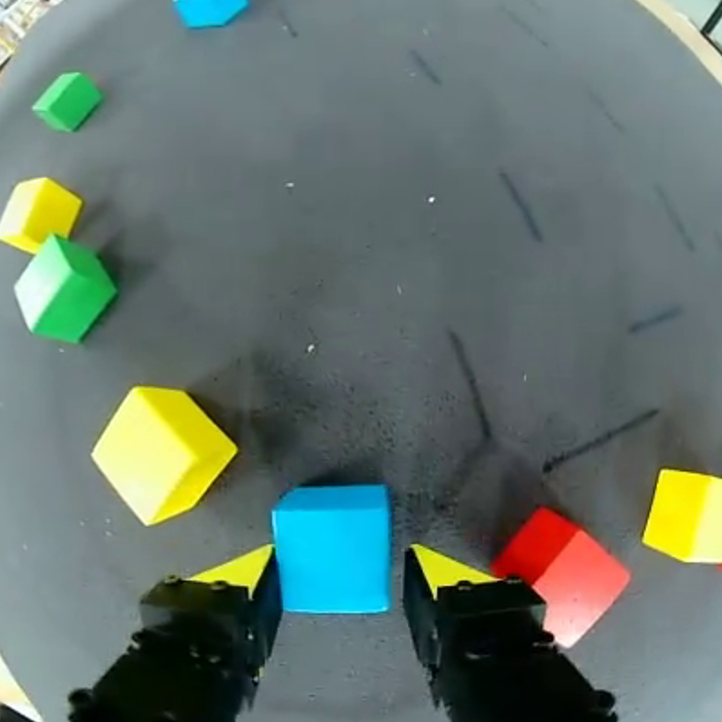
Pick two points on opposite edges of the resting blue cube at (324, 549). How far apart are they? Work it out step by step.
True size ≈ 2.8 cm
Edge pixels: (276, 549), (389, 549)
Size in pixels = 389 - 276 = 113 px
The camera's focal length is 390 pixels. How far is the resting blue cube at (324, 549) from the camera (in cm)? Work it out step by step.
Distance from the camera = focal length × true size / size in pixels = 390 × 2.8 / 113 = 9.7 cm
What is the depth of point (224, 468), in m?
0.126
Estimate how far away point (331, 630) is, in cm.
12.2
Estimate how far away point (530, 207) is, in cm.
11.7
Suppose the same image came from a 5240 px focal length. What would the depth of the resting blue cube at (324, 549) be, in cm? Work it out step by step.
Distance from the camera = focal length × true size / size in pixels = 5240 × 2.8 / 113 = 129.8 cm
